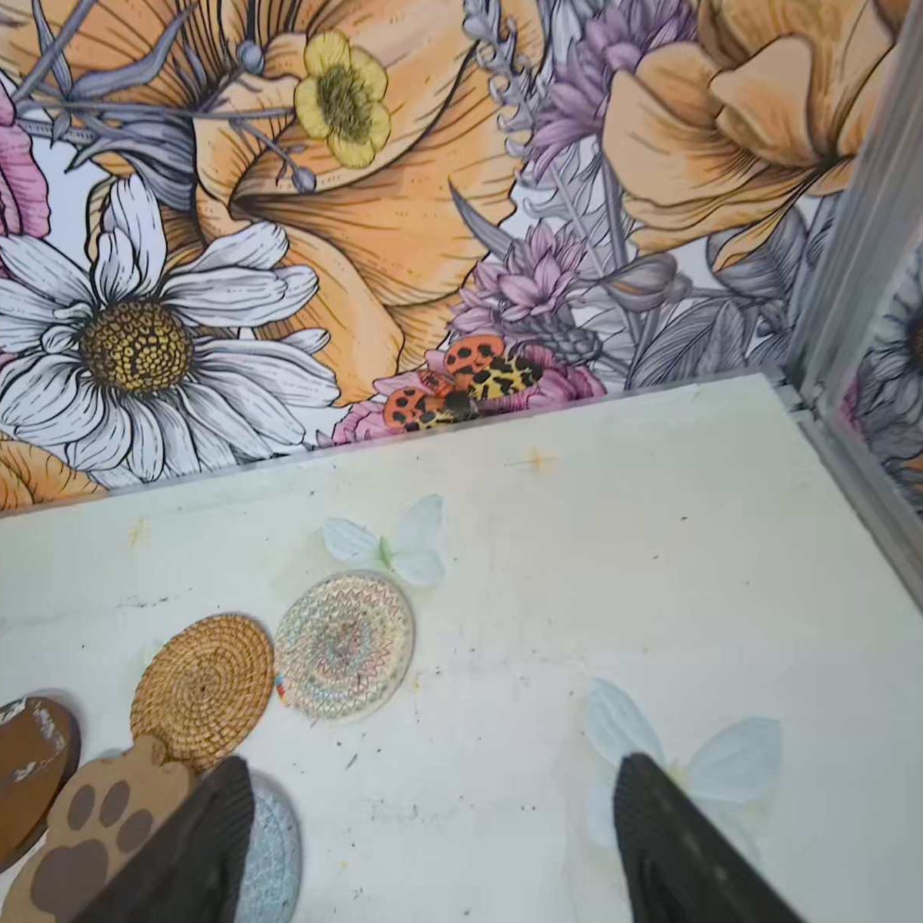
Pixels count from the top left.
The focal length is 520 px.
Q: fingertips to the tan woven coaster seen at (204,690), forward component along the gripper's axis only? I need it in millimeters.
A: ~207 mm
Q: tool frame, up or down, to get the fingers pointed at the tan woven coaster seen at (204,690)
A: down
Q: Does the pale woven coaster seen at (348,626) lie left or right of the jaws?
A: left
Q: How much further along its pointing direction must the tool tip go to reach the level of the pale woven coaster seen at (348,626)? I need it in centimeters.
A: ~23.3 cm
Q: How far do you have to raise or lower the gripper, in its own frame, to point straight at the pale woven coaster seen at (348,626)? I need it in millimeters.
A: down by 170 mm
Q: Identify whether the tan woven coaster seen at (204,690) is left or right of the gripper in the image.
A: left
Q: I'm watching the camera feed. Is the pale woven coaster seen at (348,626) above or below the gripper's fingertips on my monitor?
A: above
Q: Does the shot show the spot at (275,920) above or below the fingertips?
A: below
